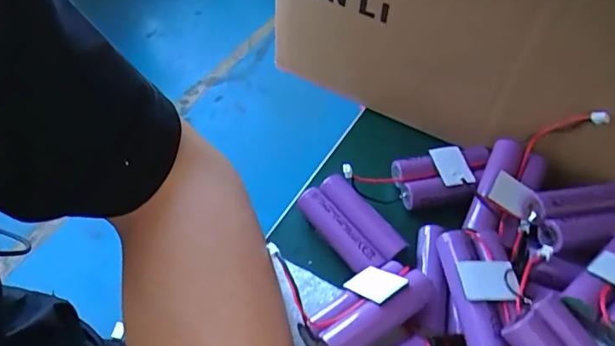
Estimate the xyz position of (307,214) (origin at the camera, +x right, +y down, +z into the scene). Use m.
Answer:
(0.000, 0.025, 0.301)

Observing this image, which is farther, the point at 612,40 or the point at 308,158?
the point at 308,158

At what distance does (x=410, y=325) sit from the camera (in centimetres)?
24.6

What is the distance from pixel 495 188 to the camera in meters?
0.294

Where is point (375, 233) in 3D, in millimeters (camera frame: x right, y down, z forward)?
(40, 36, 287)

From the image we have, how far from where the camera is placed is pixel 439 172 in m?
0.320

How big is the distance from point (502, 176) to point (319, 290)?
13.0 centimetres

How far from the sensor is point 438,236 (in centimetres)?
27.3

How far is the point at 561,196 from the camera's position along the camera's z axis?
0.285m

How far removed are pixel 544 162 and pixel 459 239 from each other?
0.084 meters

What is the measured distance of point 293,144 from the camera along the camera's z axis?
156.1cm

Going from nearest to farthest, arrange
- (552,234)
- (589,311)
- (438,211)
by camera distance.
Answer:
(589,311) → (552,234) → (438,211)

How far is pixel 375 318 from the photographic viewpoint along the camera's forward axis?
9.39 inches

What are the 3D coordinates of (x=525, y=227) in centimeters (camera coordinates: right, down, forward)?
(12.7, 3.1, 28.6)

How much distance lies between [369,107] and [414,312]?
0.550 feet

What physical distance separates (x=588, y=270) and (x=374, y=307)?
10.8 centimetres

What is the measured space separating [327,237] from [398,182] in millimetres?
62

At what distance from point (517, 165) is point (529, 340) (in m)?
0.133

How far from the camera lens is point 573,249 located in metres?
0.269

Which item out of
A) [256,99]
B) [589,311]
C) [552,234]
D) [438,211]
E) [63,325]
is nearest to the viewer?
[589,311]

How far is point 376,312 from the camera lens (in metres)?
0.239

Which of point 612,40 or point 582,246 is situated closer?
point 582,246

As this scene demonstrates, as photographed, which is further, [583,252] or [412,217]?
[412,217]
